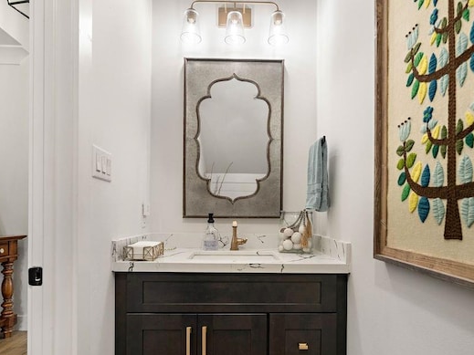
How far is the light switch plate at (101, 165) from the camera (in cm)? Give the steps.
Endpoints: (101, 148), (101, 179)
Physical span: about 12.7 cm
Span in pixels = 179 - 148 = 31 px
Focal length: about 320 px
Depth = focal length * physical span / span in pixels = 320 * 12.7 / 31 = 131.1 cm
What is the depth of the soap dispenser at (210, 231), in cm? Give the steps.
Endpoints: (212, 212), (211, 250)
Physical span: about 24.0 cm
Span in pixels = sqrt((212 - 211)^2 + (250 - 212)^2) = 38 px
Depth = focal length * physical span / span in pixels = 320 * 24.0 / 38 = 202.1 cm
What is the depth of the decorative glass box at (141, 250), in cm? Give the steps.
Endpoints: (124, 250), (164, 250)
Physical span: about 18.7 cm
Span in pixels = 164 - 124 = 40 px
Depth = focal length * physical span / span in pixels = 320 * 18.7 / 40 = 149.6 cm
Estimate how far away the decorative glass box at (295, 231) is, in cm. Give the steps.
Endpoints: (305, 209), (305, 252)
Physical span: about 26.1 cm
Span in pixels = 252 - 209 = 43 px
Depth = focal length * physical span / span in pixels = 320 * 26.1 / 43 = 194.2 cm
